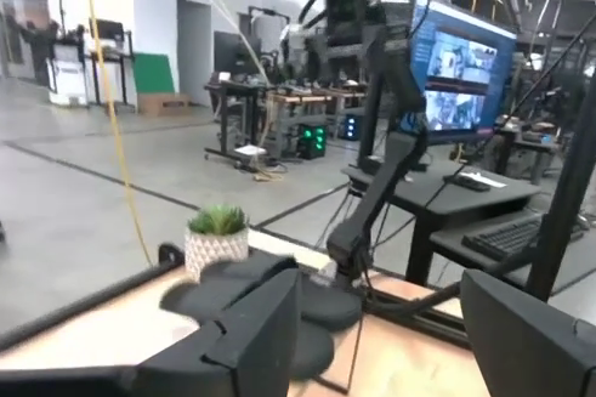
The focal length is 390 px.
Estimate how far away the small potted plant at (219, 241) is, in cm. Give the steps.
Real size ≈ 12.2 cm
Endpoints: (186, 241), (247, 241)
Size in the image = 247 − 186 = 61 px
Distance = focal length × real size ÷ size in the image = 390 × 12.2 ÷ 61 = 78.0 cm
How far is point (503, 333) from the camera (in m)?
0.083
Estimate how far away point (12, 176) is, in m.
3.369
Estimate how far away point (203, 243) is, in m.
0.798
